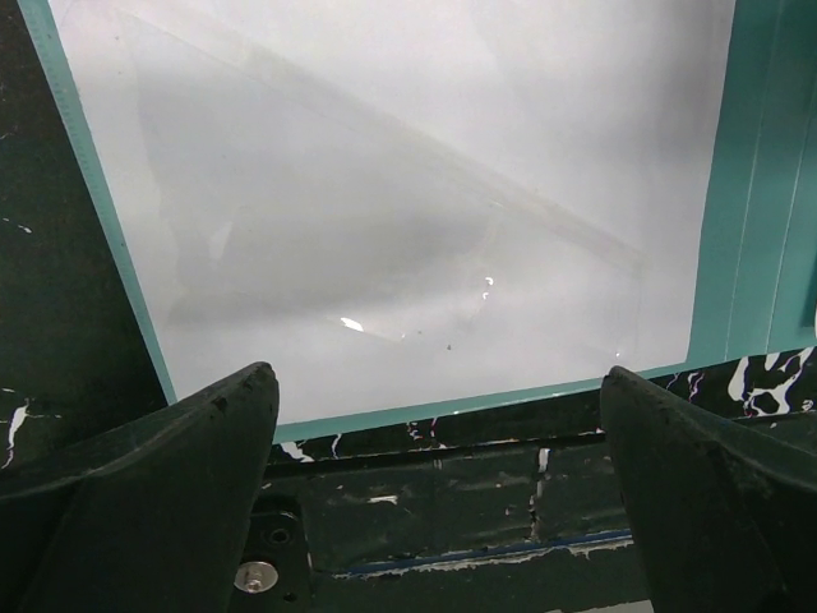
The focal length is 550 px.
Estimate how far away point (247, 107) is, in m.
0.170
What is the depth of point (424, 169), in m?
0.188
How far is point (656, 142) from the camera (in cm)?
19.7
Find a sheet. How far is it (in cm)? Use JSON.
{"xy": [409, 171], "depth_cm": 18.7}
